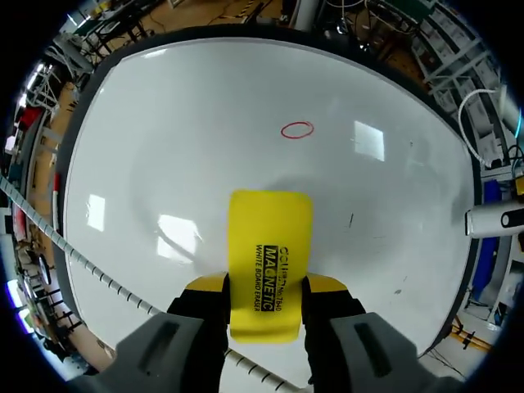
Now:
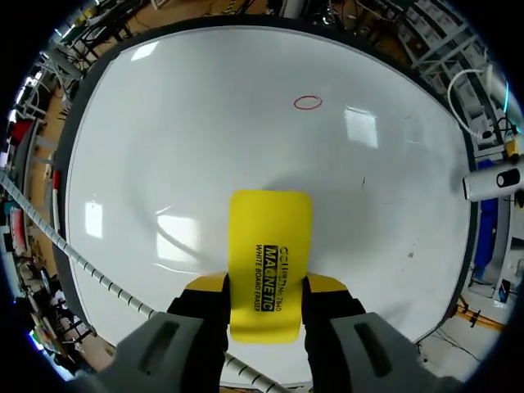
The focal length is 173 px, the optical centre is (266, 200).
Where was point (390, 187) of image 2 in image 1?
[393, 207]
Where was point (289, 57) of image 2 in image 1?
[295, 65]
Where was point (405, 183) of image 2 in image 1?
[409, 204]
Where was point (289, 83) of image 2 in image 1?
[293, 94]
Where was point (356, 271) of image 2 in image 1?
hidden
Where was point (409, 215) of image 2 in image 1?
[411, 237]
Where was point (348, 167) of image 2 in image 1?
[349, 186]
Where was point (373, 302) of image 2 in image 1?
hidden
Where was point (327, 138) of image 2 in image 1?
[329, 155]
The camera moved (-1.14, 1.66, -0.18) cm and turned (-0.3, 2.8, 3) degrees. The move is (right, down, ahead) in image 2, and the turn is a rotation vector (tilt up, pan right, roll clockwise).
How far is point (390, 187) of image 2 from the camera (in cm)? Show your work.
In image 1: (393, 207)
Lens distortion: too large to triangulate
Estimated depth ≈ 17.4 cm
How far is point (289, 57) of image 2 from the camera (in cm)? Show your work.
In image 1: (295, 65)
Lens distortion: too large to triangulate
Estimated depth ≈ 16.9 cm
